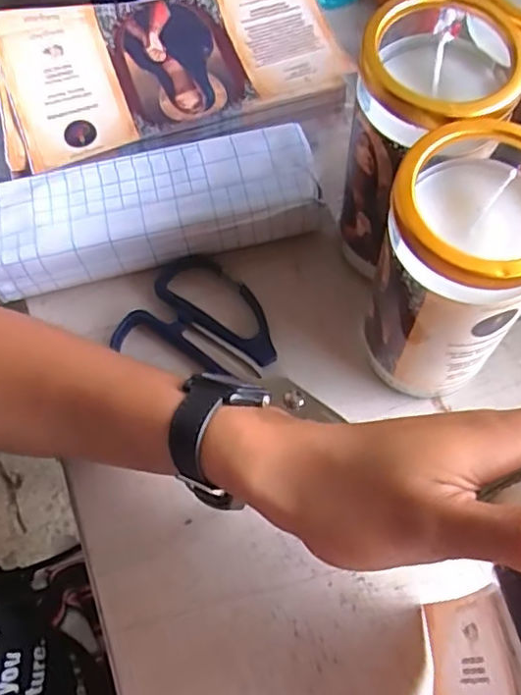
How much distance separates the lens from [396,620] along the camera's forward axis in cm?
29.3

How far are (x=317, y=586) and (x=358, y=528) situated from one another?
0.400 ft

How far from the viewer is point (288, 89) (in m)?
0.387

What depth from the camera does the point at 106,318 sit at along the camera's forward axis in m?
0.371

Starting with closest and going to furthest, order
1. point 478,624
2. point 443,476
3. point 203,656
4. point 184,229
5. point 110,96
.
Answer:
point 443,476, point 478,624, point 203,656, point 184,229, point 110,96

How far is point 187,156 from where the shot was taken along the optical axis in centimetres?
37.1

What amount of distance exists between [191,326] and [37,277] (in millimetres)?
92

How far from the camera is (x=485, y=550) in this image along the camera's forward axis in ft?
0.558

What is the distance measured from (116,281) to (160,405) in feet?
0.504

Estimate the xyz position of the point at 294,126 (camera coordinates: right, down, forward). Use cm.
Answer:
(2.1, -13.5, 37.5)

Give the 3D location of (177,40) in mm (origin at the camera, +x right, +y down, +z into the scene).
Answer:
(-54, -201, 410)

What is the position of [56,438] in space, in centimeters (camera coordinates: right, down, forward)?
(-9.4, 4.2, 28.4)

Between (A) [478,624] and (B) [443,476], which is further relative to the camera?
(A) [478,624]

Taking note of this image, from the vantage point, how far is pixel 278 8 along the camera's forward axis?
0.425 m

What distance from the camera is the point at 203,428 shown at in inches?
9.04

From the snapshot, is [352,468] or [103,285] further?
[103,285]

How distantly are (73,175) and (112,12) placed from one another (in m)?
0.119

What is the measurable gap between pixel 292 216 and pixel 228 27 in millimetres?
152

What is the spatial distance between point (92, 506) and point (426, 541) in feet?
0.648

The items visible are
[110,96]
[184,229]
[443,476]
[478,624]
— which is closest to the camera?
[443,476]

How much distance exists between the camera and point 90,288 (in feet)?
1.233

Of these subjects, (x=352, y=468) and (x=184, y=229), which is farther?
(x=184, y=229)

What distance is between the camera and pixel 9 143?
0.382m
